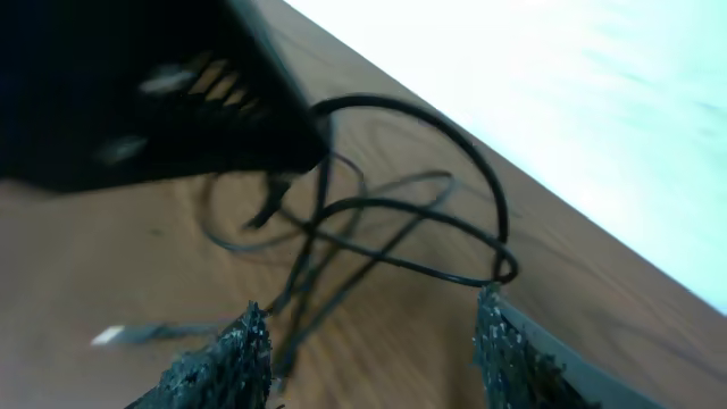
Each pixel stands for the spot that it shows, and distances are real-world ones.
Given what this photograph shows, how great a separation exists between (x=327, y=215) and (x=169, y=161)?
26.3cm

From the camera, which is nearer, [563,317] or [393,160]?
[563,317]

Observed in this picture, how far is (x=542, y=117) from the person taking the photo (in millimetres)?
390

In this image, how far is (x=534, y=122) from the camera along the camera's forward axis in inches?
15.70

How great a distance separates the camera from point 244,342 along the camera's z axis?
0.084 metres

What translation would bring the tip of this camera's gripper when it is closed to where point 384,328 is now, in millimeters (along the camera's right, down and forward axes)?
(19, 61, 186)

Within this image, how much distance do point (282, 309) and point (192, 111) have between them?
0.226m

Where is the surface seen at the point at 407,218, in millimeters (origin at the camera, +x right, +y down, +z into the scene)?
(46, 16, 361)

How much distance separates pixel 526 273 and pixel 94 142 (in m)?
0.339

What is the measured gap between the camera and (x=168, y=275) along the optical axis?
11.39 inches

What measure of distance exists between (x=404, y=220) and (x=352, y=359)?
0.144 meters

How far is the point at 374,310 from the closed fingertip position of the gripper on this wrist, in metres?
0.202

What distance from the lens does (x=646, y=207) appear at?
13.36 inches

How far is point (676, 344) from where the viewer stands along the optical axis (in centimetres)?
30.1

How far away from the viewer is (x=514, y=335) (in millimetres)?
77

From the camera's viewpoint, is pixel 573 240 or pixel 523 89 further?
pixel 523 89

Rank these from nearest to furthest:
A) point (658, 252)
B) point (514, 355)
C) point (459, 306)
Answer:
point (514, 355)
point (459, 306)
point (658, 252)

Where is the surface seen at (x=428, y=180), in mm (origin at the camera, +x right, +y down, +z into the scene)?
(75, -25, 404)

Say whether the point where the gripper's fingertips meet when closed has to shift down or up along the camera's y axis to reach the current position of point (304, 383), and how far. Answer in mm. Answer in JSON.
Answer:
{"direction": "down", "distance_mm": 87}

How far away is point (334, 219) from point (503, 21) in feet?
0.898

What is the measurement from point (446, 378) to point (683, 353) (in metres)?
0.204

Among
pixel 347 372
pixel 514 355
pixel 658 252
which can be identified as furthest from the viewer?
pixel 658 252

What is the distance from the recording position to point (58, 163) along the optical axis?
2.89 inches

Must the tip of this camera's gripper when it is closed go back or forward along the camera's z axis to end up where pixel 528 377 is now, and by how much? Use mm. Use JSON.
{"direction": "back", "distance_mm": 28}

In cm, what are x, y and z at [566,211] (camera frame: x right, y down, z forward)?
(22.2, 1.0, 39.5)

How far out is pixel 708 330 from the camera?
0.314 metres

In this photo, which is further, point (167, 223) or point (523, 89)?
point (523, 89)
